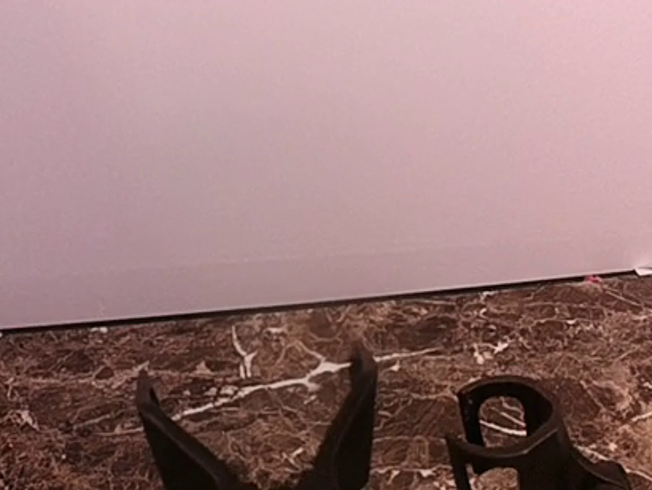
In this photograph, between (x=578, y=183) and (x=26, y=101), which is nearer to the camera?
(x=26, y=101)

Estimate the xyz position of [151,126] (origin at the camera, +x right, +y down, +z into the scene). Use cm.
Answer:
(-14.7, -10.3, 44.3)

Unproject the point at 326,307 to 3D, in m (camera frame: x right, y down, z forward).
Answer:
(0.001, 0.060, 0.524)

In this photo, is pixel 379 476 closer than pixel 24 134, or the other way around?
pixel 379 476

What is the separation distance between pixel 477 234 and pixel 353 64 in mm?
225

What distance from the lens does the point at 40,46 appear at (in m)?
0.389

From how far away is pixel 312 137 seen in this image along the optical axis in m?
0.477

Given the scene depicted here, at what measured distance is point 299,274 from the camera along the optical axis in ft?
1.777

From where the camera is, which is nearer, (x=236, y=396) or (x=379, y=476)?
(x=379, y=476)

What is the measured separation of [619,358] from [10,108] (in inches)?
23.49

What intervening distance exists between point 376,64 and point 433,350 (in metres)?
0.255

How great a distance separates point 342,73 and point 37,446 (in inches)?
15.42

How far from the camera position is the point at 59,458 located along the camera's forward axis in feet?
1.134

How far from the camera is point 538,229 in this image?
575 mm

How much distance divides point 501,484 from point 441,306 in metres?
0.214

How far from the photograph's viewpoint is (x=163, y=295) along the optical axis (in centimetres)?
52.2

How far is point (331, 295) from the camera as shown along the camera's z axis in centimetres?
56.1

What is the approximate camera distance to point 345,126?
47.8 cm

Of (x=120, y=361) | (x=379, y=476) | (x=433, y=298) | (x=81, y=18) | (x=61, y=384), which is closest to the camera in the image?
(x=379, y=476)

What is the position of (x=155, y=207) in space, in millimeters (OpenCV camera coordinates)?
(-154, -35, 478)

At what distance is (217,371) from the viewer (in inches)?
17.31

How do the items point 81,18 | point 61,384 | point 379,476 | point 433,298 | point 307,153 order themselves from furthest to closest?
point 433,298 → point 307,153 → point 61,384 → point 81,18 → point 379,476

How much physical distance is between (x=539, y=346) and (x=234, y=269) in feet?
0.988
